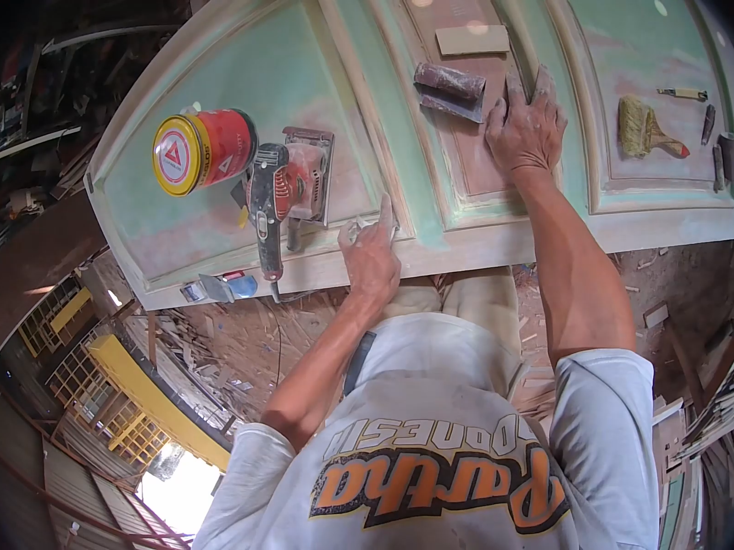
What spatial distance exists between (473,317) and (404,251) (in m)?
0.20

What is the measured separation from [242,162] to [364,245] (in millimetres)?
303

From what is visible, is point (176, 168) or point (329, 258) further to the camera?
point (329, 258)

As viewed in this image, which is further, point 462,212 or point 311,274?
point 311,274

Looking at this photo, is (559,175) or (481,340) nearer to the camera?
(559,175)

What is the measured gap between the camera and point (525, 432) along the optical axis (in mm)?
210

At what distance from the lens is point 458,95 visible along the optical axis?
0.34 meters

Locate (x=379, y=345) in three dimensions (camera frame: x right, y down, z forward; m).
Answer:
(0.023, 0.137, 0.534)

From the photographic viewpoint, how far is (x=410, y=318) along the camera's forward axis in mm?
560

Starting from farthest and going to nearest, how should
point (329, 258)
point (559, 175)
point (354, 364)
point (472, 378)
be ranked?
point (329, 258) → point (354, 364) → point (472, 378) → point (559, 175)

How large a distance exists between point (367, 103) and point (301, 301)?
1.52 m

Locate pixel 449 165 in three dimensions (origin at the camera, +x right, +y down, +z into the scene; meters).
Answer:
(0.138, -0.185, 0.436)

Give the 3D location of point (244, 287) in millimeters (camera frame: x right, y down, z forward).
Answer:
(-331, 32, 714)

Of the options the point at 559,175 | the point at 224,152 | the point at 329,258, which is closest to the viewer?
the point at 559,175

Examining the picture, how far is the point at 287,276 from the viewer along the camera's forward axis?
2.157 feet

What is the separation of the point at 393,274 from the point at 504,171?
0.25 meters

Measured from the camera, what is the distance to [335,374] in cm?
41.3

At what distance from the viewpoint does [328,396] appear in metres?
0.41

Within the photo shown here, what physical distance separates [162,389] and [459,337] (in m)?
2.69

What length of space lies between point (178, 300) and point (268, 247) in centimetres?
69.7

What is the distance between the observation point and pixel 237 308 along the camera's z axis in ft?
6.77

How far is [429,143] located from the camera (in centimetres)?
40.1

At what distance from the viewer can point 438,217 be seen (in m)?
0.48
